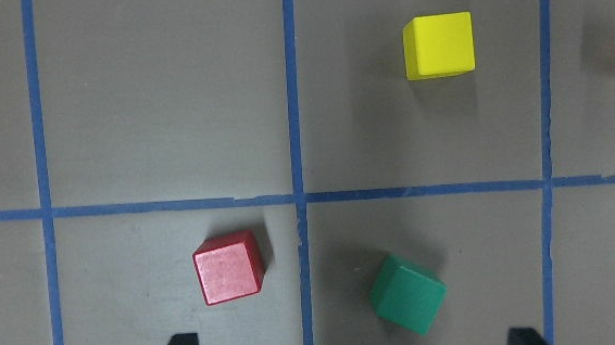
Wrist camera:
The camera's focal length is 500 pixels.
Input: If the photo were rotated 180 degrees, which side would the green block at <408, 295> end up on, right or left?
Output: left
Input: After rotating the image 180 degrees, does the green block at <408, 295> appear to the left of the red block at <228, 265>?
Output: yes
Input: Mirror the photo across its vertical centre line. From the red block at <228, 265>, which way is the yellow block at <439, 42> now, left or right?
Output: left
Input: After mirroring the image left-to-right, on which side of the gripper, right or left, would the yellow block at <439, 42> sit?
Output: left
